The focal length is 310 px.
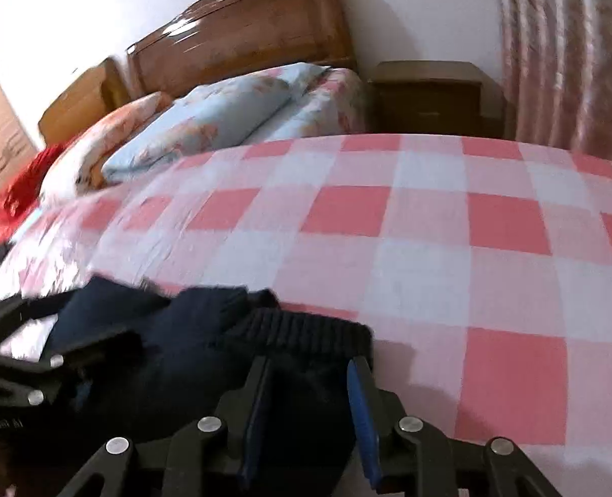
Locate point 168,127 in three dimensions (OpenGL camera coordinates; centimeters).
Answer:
(-44.0, 40.0, -88.0)

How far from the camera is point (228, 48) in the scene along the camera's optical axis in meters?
1.41

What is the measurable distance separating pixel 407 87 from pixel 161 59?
150.1 cm

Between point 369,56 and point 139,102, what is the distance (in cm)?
111.6

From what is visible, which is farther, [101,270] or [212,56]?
[212,56]

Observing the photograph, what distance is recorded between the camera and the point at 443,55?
118.8cm

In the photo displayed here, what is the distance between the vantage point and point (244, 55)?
1.42m

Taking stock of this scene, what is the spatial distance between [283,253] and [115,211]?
0.29 meters

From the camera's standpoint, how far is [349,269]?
0.18 m

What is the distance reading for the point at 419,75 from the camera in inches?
42.85

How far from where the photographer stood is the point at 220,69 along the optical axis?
59.40 inches

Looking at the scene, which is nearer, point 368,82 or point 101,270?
point 101,270

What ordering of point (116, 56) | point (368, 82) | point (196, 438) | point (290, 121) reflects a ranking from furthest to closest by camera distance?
1. point (116, 56)
2. point (368, 82)
3. point (290, 121)
4. point (196, 438)

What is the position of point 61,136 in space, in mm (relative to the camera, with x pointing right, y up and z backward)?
(-2398, 1189, -2229)

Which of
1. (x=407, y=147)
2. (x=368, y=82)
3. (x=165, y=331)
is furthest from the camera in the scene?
(x=368, y=82)

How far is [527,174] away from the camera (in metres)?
0.20

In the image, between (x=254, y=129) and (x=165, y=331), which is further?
(x=254, y=129)

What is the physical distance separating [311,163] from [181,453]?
26.2 centimetres

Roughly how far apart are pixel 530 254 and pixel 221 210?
0.24 m

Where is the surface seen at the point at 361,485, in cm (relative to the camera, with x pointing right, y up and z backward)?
(2.2, -9.4, -9.7)

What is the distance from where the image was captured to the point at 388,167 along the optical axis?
0.25 meters

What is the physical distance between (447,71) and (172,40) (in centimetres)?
153.8

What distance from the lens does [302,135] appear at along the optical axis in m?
0.86
